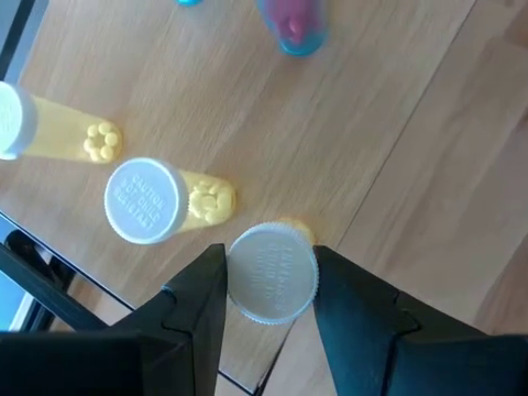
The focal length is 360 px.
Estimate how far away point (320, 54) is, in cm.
15.1
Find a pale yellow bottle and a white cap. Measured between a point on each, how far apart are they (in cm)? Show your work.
Pale yellow bottle: pixel (21, 124), depth ≈ 12.7 cm
White cap: pixel (273, 263), depth ≈ 9.5 cm
Gap in the image plane ≈ 9.8 cm
Depth gap = 12.7 − 9.5 = 3.2 cm
Total distance = √(gap in the image plane² + depth gap²) = √(9.8² + 3.2²) = 10.3 cm
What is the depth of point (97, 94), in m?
0.185
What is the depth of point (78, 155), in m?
0.173
